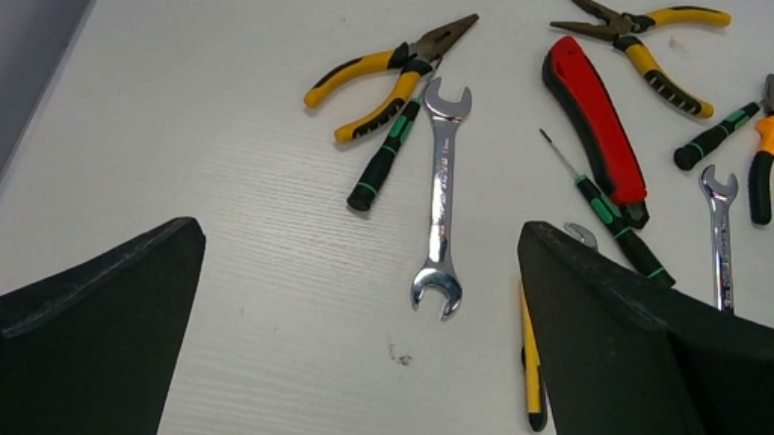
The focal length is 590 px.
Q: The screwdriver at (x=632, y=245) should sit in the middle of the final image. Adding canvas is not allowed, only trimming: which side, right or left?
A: left
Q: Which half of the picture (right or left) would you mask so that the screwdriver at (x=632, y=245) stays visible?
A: left
